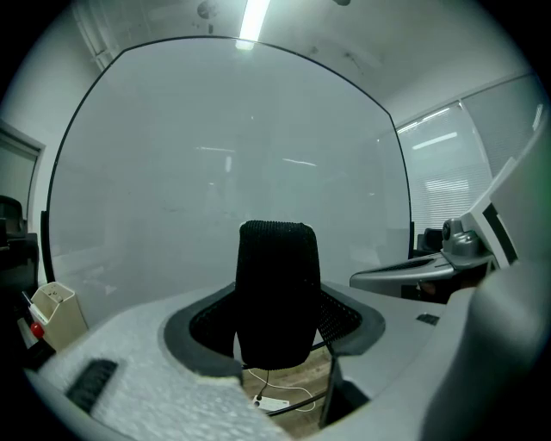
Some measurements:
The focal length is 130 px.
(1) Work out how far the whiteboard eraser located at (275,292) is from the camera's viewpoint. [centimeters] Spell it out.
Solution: nine centimetres
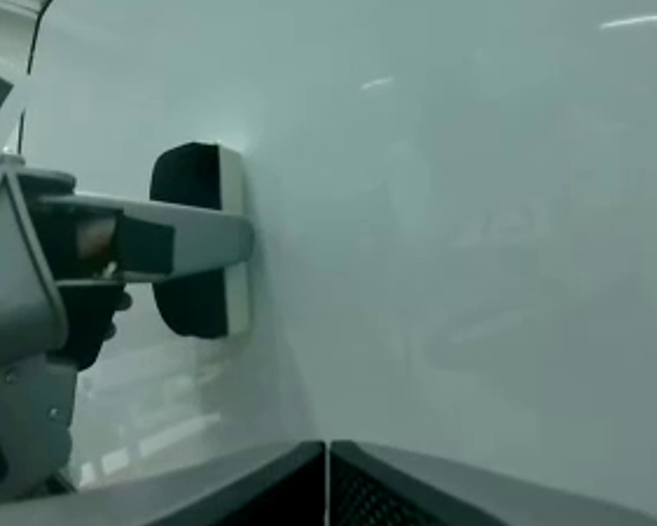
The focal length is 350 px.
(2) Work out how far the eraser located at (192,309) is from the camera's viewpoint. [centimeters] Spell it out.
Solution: nineteen centimetres
